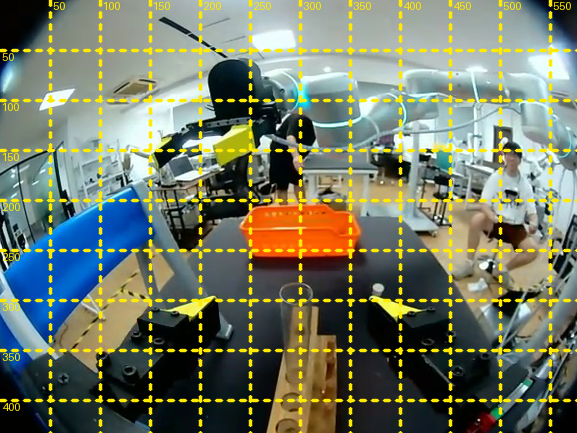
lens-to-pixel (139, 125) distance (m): 3.97
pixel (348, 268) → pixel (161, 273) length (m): 1.90
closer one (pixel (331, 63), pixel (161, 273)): pixel (161, 273)
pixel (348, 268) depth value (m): 0.46
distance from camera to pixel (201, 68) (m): 2.85
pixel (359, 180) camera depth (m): 4.30
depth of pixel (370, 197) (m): 3.30
